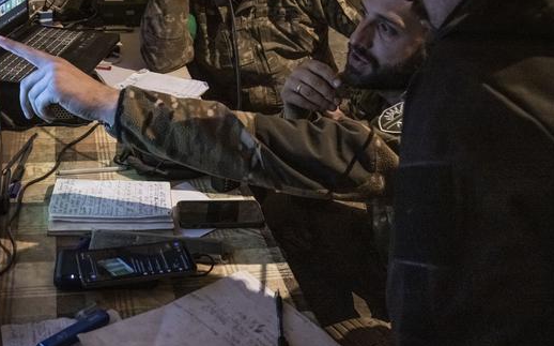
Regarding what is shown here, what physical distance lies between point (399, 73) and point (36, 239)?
0.88m

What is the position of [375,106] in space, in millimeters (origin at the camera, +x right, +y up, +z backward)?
(278, 189, -1826)

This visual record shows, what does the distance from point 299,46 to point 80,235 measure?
147cm

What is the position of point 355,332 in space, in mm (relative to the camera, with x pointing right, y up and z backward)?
(151, -309, -1295)

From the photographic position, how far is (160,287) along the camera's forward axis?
3.60 ft

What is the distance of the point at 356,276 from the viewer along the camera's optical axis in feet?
7.08

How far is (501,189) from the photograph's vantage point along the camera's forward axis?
2.72ft

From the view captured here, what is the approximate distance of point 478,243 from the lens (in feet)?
2.82

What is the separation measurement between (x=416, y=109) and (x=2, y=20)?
149cm

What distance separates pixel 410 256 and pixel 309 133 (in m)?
0.39

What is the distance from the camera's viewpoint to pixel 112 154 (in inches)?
59.5

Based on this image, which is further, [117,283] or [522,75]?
[117,283]

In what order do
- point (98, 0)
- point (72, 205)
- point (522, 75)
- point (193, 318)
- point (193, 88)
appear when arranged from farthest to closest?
point (98, 0) → point (193, 88) → point (72, 205) → point (193, 318) → point (522, 75)

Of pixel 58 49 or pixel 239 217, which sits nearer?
pixel 239 217

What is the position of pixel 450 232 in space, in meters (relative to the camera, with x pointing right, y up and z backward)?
(0.23, -0.08, -0.87)

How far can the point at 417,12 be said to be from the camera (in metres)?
1.02

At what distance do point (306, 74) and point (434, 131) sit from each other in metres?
0.69

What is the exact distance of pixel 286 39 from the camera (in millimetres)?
2429

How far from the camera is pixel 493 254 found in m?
0.84

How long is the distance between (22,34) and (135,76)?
466 millimetres

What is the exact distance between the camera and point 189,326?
101 centimetres

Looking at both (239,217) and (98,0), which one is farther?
(98,0)

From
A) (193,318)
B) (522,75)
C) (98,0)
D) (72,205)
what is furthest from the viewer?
(98,0)
